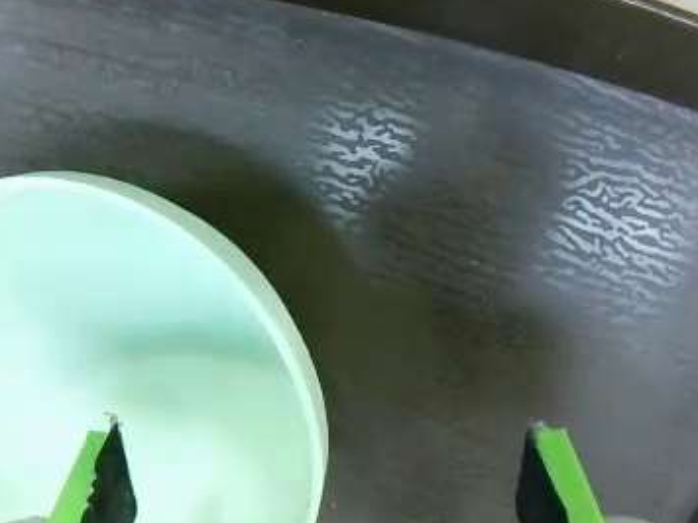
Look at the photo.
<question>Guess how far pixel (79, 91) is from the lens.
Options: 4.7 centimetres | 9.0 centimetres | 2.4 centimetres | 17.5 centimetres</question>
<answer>17.5 centimetres</answer>
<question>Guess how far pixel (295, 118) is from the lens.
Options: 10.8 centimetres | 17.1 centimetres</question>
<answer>17.1 centimetres</answer>
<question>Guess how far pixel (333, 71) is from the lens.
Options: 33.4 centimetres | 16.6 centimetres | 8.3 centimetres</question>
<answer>16.6 centimetres</answer>
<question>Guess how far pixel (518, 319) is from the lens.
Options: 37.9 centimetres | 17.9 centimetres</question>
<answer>17.9 centimetres</answer>
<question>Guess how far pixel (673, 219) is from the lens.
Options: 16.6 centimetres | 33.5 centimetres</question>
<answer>16.6 centimetres</answer>
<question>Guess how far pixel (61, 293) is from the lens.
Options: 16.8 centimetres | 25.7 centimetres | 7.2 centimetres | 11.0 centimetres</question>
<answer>16.8 centimetres</answer>
